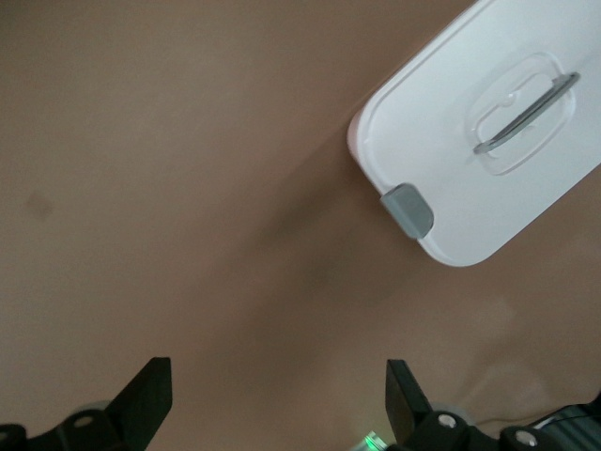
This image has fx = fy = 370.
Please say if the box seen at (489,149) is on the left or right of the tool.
Confirmed: right.
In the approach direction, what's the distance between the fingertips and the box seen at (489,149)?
241 mm forward.
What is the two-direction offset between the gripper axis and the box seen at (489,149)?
Shift 212 mm right and 128 mm up.
